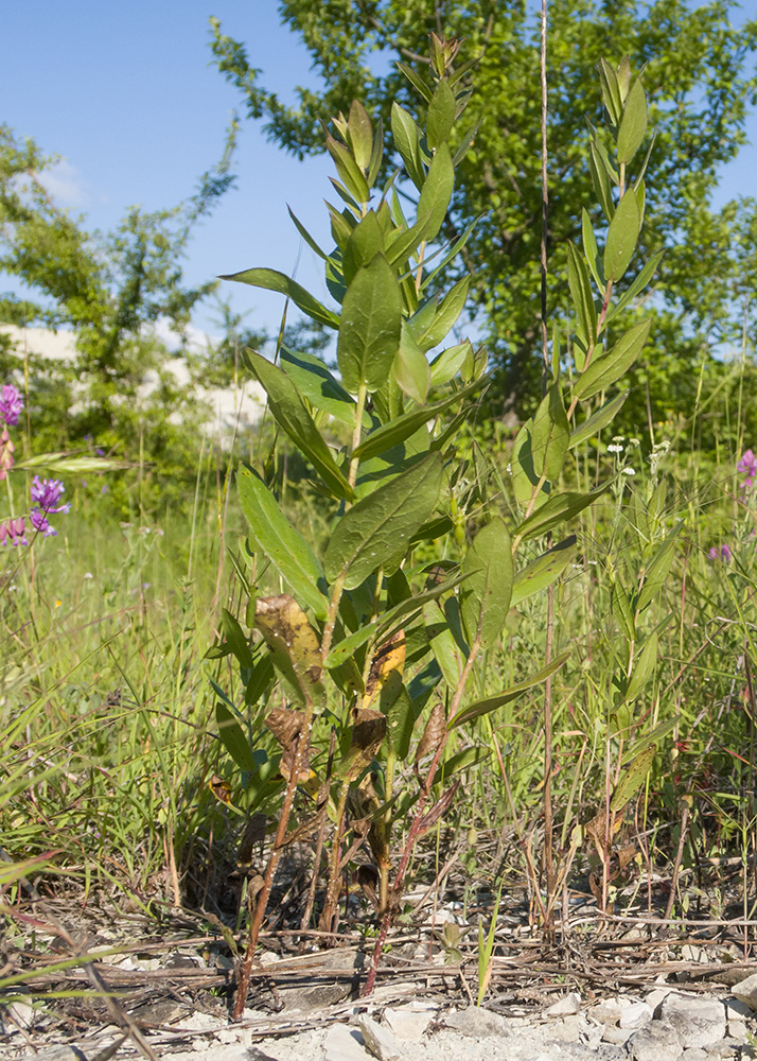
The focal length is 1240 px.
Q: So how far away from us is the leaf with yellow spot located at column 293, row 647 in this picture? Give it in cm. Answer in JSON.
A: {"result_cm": 53.0}
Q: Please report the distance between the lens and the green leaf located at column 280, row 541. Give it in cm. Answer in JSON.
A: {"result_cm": 54.6}
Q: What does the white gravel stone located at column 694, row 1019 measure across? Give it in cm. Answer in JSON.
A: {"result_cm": 3.2}
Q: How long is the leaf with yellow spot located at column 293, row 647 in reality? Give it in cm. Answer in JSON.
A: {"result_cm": 5.2}
